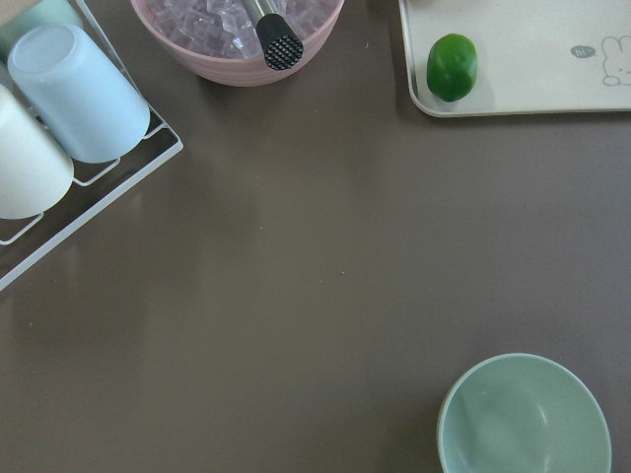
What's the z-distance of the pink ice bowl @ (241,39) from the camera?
Somewhere near 42.8 cm.

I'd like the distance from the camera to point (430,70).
Somewhere near 45.8 cm.

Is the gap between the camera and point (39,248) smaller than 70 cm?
yes

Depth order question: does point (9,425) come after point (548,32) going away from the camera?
no

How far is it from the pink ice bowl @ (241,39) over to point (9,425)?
It comes to 39.9 cm.

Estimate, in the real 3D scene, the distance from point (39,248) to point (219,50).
24.9 cm

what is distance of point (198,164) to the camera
Maybe 45.9 cm.

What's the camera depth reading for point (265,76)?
I'd estimate 42.3 cm.

